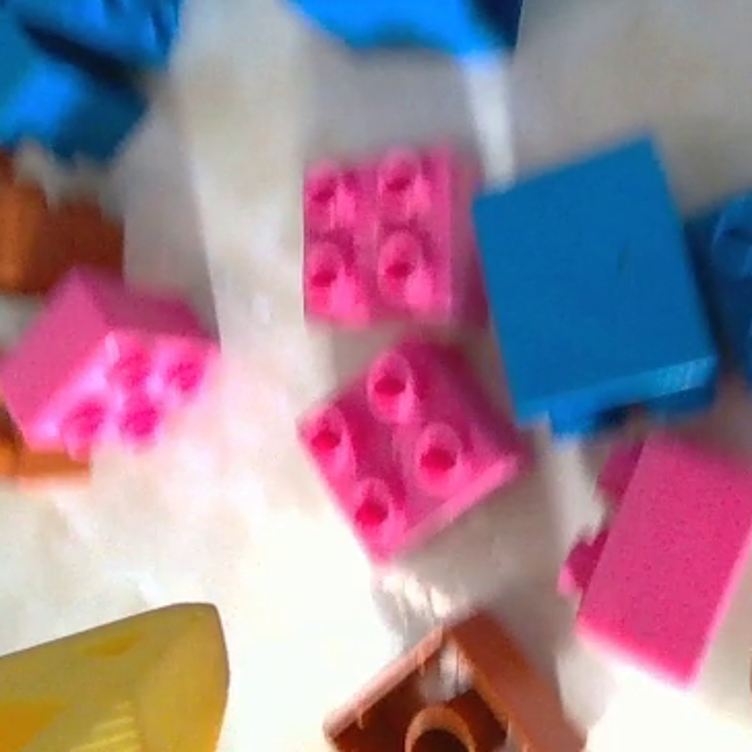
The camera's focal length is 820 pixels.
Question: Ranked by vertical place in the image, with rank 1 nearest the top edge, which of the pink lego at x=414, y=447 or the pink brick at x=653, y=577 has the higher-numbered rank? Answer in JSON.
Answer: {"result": "the pink brick"}

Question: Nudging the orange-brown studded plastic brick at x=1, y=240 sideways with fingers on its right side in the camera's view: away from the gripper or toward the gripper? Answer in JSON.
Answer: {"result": "away from the gripper"}

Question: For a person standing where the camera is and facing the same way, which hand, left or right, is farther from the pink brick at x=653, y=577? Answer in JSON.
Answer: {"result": "left"}

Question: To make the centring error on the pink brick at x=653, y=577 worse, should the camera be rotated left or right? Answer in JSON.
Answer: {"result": "left"}

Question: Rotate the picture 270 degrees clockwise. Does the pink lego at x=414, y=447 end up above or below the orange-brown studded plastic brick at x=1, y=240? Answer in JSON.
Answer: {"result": "above"}

